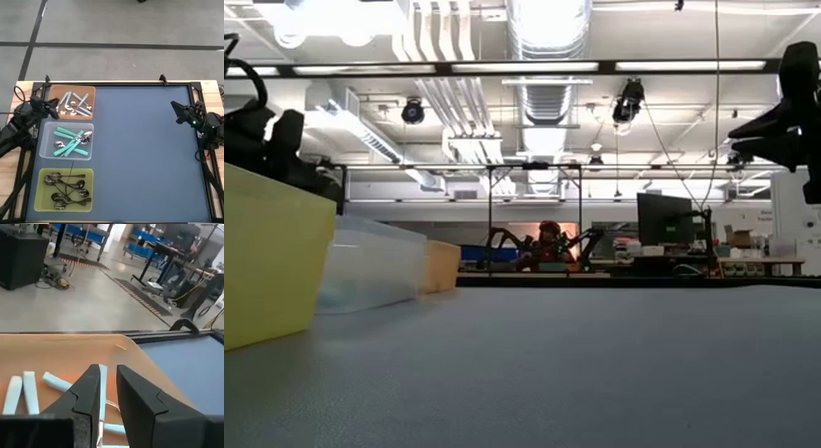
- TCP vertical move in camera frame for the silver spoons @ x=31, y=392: down
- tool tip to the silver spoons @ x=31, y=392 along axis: 11 centimeters
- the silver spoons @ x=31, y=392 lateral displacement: 8 centimeters to the left
